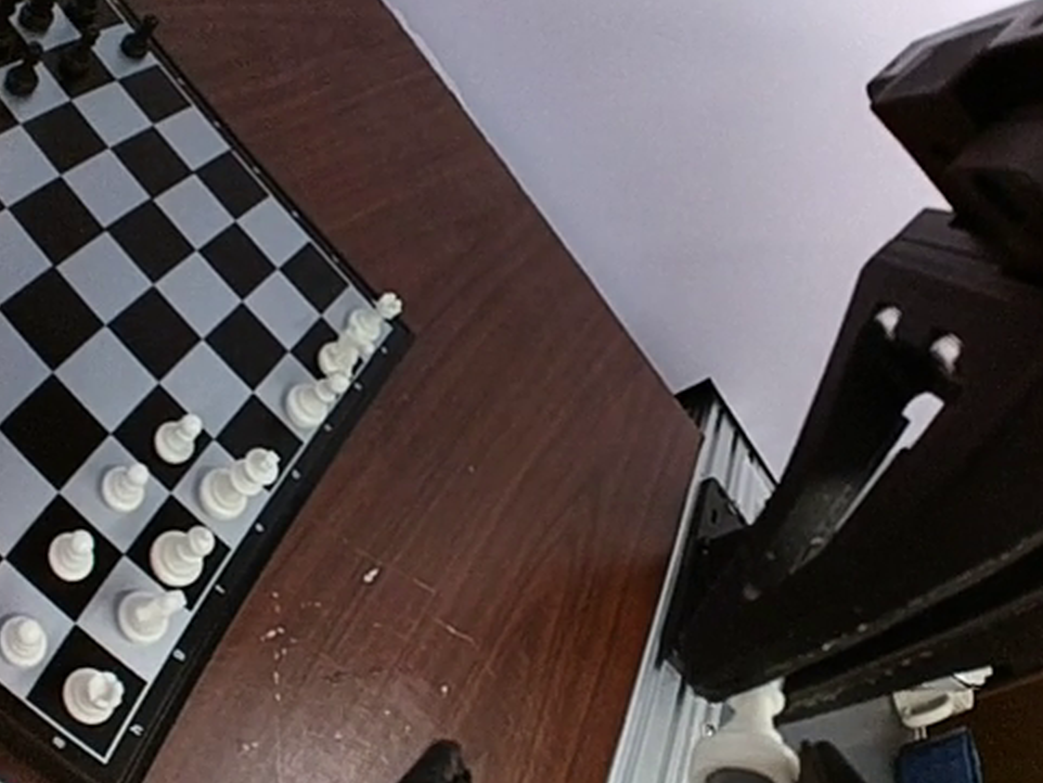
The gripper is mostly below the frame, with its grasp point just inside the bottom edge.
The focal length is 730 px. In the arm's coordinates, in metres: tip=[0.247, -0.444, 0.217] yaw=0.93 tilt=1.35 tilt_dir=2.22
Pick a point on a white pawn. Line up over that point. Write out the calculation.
White pawn: pixel (176, 439)
Where the gripper would land: (635, 778)
Gap right in the image ≈ -0.051 m
Gap up in the image ≈ 0.125 m
Image right, in the arm's axes = (cos(yaw), sin(yaw)) = (cos(0.93), sin(0.93)) = (0.598, 0.802)
Image up, in the arm's axes = (-sin(yaw), cos(yaw)) = (-0.802, 0.598)
Move = gap right × image right + gap up × image up = -0.051 × (0.598, 0.802) + 0.125 × (-0.802, 0.598) = (-0.131, 0.034) m
Goal = tip + move = (0.247, -0.444) + (-0.131, 0.034) = (0.116, -0.410) m
Length of the move = √((-0.131)² + 0.034²) = 0.135 m
Lined up before moving (within 0.02 m)? 0.135 ≥ 0.02, so no
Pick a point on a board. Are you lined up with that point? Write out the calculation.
Board: pixel (118, 276)
Where the gripper would land: (635, 778)
Gap right in the image ≈ -0.106 m
Gap up in the image ≈ 0.175 m
Image right, in the arm's axes = (cos(yaw), sin(yaw)) = (cos(0.93), sin(0.93)) = (0.598, 0.802)
Image up, in the arm's axes = (-sin(yaw), cos(yaw)) = (-0.802, 0.598)
Move = gap right × image right + gap up × image up = -0.106 × (0.598, 0.802) + 0.175 × (-0.802, 0.598) = (-0.204, 0.020) m
Goal = tip + move = (0.247, -0.444) + (-0.204, 0.020) = (0.043, -0.424) m
Length of the move = √((-0.204)² + 0.020²) = 0.205 m
Lined up (within 0.02 m)? 0.205 ≥ 0.02, so no
